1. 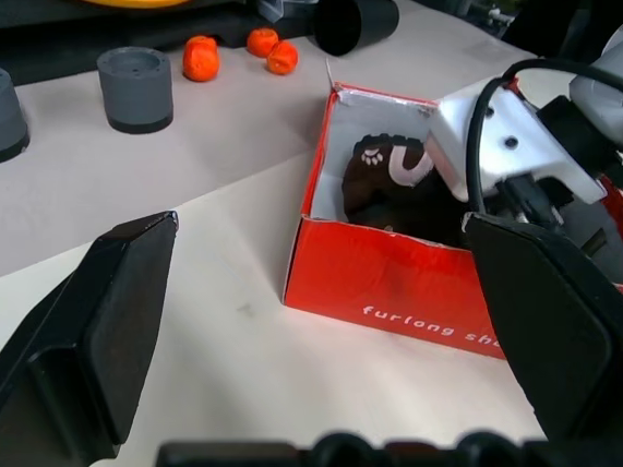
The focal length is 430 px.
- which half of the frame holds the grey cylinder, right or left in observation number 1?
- Left.
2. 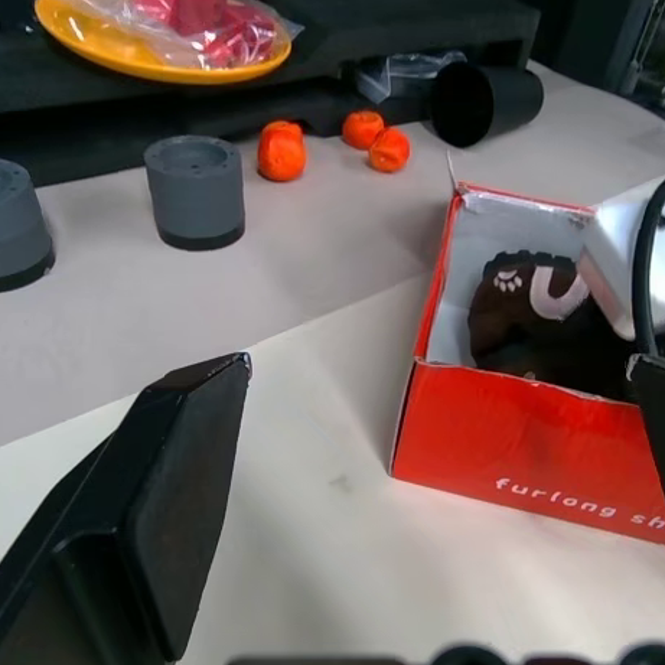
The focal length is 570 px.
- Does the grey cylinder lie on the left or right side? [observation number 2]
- Left.
